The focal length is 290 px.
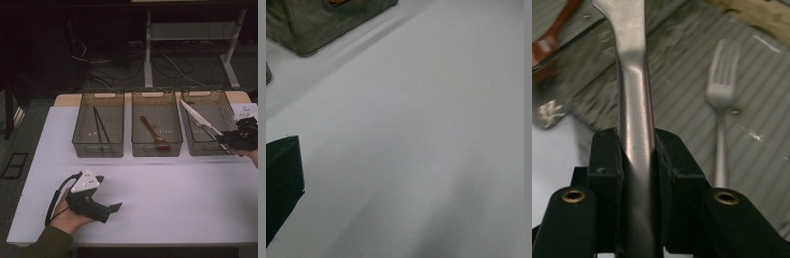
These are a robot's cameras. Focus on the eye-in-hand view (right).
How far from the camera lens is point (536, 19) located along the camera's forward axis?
0.941ft

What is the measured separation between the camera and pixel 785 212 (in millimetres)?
232

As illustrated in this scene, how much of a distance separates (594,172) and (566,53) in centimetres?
13.4

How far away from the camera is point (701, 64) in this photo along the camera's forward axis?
293 millimetres

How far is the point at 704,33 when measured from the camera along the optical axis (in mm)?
314

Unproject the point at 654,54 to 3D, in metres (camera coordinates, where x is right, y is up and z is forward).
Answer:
(-0.008, 0.074, 0.287)

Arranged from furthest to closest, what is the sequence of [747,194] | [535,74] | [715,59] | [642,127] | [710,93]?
[715,59]
[710,93]
[747,194]
[535,74]
[642,127]

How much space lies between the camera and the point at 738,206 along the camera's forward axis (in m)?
0.070

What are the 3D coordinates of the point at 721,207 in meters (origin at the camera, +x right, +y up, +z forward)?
(0.013, -0.018, 0.068)

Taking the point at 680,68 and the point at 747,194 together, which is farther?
the point at 680,68

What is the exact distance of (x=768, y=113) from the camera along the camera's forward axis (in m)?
0.277

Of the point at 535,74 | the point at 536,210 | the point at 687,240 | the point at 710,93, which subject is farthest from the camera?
the point at 710,93

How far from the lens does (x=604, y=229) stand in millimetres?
73

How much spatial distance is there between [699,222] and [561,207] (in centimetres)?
3.3

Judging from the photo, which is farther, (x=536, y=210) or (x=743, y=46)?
(x=743, y=46)

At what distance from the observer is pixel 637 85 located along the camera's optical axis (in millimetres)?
108

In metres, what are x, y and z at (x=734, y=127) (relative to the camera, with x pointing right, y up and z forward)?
(0.061, 0.001, 0.263)

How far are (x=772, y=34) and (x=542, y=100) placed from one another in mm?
257

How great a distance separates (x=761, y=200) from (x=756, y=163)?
3.1cm

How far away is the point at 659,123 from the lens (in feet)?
0.820

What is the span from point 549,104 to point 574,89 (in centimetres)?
2.6

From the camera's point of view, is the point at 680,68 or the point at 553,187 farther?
the point at 680,68
